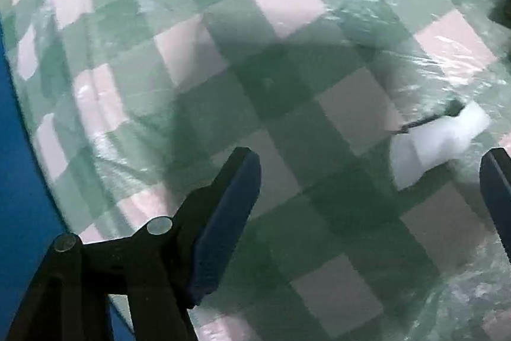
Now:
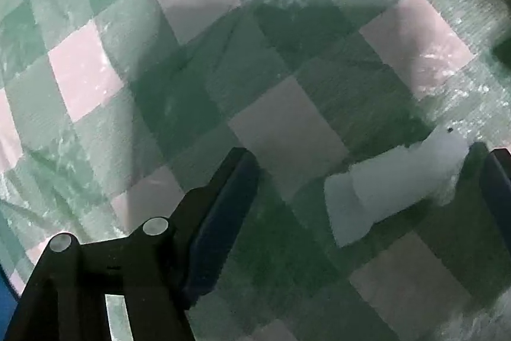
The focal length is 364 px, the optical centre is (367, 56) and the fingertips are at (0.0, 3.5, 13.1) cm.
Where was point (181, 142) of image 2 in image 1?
[276, 112]
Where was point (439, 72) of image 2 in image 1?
[470, 68]
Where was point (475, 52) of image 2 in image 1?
[496, 55]
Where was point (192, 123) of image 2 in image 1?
[286, 98]
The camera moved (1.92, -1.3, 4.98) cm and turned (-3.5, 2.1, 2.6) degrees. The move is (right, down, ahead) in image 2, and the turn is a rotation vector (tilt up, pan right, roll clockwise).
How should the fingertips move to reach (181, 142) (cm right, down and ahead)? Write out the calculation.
Same point in image 1: (276, 112)
Lens distortion: too large to triangulate
Depth by eye ~ 11.5 cm
Right of the camera ~ -6.7 cm
Down from the camera ~ 3.1 cm
From the fingertips = (right, down, depth) - fingertips = (-6.7, 3.1, 11.5) - (0.0, 3.5, 13.1) = (-6.7, -0.4, -1.6) cm
Between the fingers? no
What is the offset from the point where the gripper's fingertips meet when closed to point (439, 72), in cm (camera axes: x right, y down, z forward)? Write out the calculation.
Same point in image 1: (470, 68)
Lens distortion: small
Without the rotation = (470, 68) rotated by (3.5, -2.1, -2.6) degrees = (456, 41)
Disparity in y = 41 - 72 = -31 px
Pixels from centre = 41 - 56 = -15 px
Depth = (focal length * move down - pixels from centre * move ahead) / disparity = (364 * (-1.3) - (-15) * 4.98) / (-31) = (-473.2 - (-74.7)) / (-31) = -398.5 / (-31) = 12.9 cm
Right of the camera = (x - centre x) * depth / focal length = (439 - 367) * 12.9 / 364 = 2.6 cm
Down from the camera = (y - centre y) * depth / focal length = (72 - 56) * 12.9 / 364 = 0.6 cm
From the fingertips = (right, down, depth) - fingertips = (2.6, 0.6, 12.9) - (0.0, 3.5, 13.1) = (2.6, -2.9, -0.2) cm
Between the fingers? no
